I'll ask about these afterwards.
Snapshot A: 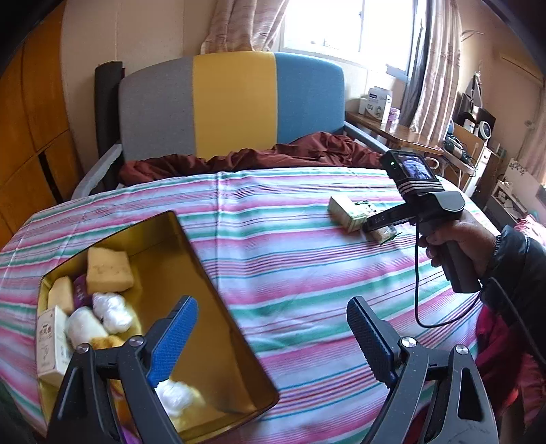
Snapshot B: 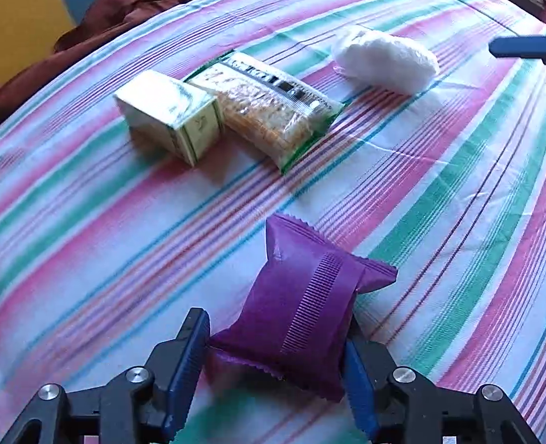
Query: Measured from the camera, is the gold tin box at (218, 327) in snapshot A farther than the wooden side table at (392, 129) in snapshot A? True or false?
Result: false
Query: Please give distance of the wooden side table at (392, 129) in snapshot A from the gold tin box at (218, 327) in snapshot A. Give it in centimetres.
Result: 134.6 cm
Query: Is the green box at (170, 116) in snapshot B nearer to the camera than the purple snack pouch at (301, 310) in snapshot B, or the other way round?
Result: the purple snack pouch
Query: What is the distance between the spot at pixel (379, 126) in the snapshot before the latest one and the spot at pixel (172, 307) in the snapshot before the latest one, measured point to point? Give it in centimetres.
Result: 128.4 cm
